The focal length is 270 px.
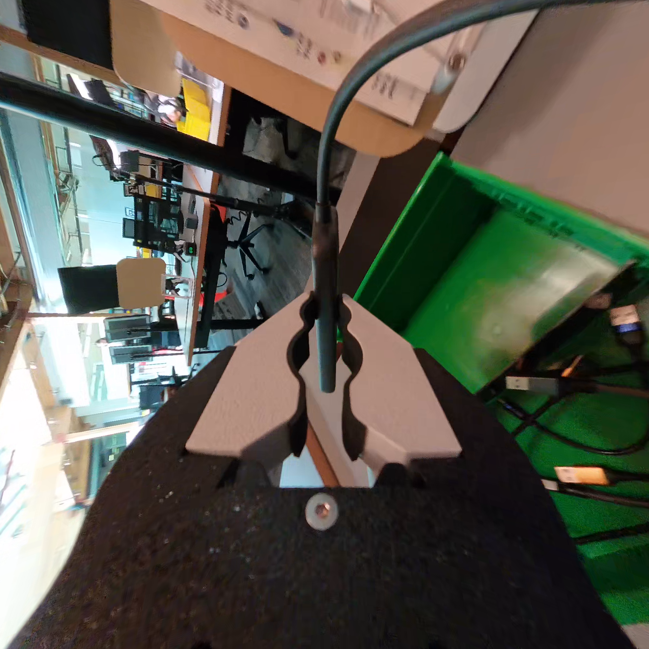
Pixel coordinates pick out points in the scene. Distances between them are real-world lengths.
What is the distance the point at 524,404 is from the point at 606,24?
31.2 centimetres

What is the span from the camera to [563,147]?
23.3 centimetres

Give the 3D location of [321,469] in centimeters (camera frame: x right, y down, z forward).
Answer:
(-0.5, 27.5, 51.7)

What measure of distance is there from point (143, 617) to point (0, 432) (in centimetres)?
694.1

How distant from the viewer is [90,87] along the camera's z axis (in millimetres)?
1003

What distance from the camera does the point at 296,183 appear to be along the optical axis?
0.660 metres

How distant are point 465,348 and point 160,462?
1.019 feet

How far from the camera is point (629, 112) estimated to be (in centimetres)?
20.2

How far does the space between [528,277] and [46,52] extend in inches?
240.35

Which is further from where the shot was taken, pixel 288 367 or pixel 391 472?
pixel 288 367

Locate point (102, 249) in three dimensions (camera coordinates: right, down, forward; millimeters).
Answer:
(-3944, -1339, 4847)

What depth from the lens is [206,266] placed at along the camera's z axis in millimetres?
1669

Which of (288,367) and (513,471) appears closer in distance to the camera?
(513,471)

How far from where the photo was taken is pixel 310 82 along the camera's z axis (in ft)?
0.724

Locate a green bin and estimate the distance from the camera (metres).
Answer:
[456, 253], 0.305 metres

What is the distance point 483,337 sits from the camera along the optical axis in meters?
0.287

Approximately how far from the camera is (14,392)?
15.539ft

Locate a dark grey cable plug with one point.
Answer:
(325, 344)

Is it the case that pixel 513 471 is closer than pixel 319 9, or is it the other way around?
pixel 513 471
